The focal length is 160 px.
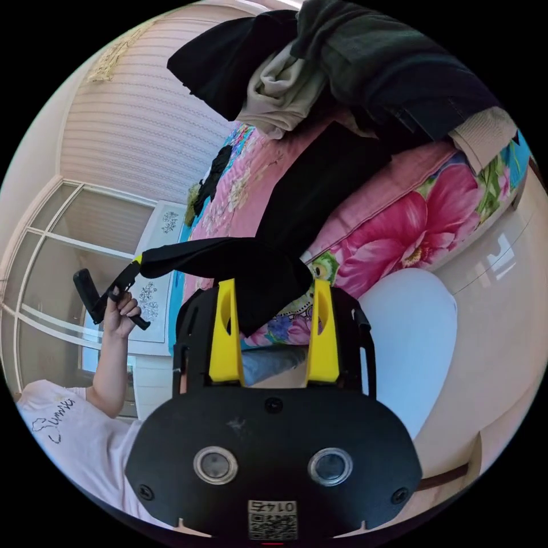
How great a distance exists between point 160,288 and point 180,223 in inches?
40.58

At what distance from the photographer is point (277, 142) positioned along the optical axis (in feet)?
1.410

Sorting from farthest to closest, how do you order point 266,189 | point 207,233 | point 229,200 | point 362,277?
point 207,233 → point 229,200 → point 266,189 → point 362,277

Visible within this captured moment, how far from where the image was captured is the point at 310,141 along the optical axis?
29.2 cm

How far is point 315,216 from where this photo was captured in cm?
24.3

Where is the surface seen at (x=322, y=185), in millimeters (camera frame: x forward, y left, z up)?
(226, -75, 154)

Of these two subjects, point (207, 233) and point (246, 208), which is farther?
point (207, 233)

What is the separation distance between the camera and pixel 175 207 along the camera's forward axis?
2.044 meters

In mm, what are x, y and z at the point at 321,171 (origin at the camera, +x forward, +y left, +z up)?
(235, -80, 190)

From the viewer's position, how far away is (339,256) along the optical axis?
0.243 meters

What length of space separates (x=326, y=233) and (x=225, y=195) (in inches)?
27.05

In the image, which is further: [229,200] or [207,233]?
[207,233]

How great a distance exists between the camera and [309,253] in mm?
272

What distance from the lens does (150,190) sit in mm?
1767

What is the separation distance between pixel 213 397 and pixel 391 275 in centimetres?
26.6

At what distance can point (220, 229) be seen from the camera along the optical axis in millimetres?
680

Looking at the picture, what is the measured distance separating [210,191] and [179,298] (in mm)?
907

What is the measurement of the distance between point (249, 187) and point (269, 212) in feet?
0.802

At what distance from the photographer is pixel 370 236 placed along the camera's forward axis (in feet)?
0.677

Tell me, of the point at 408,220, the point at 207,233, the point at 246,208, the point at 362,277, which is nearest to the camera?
the point at 408,220

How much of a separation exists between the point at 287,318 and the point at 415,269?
27.0 cm

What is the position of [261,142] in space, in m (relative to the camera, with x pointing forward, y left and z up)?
(0.524, 0.059, 0.577)

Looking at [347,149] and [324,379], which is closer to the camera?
[324,379]
